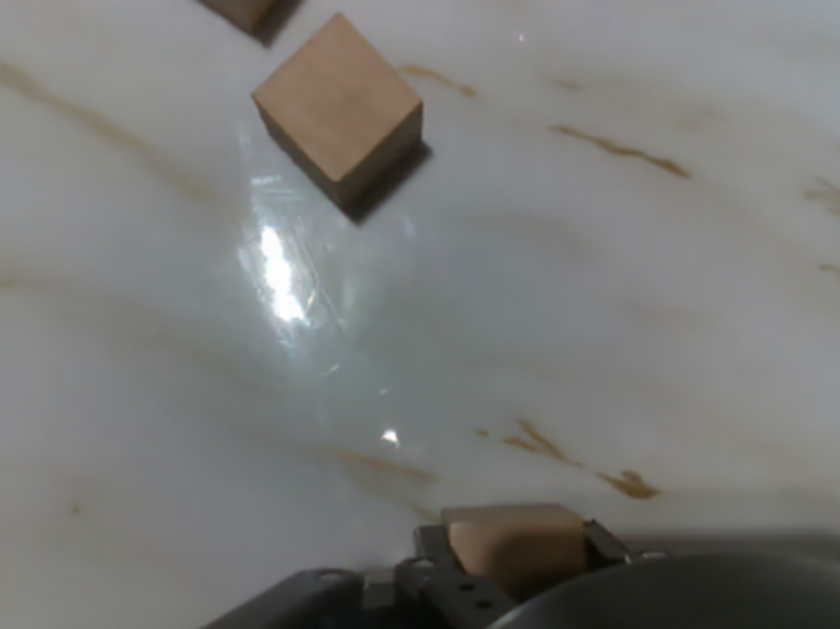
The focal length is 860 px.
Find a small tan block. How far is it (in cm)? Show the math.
Position in the image: (342, 107)
Edges: (290, 57), (391, 165)
Size in the image = √((391 - 290)² + (165 - 57)²) = 148 px
True size ≈ 3.6 cm
Depth = focal length · true size / size in the image = 860 · 3.6 / 148 = 20.9 cm
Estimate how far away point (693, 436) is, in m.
0.223
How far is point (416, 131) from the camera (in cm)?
22.0
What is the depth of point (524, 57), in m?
0.232
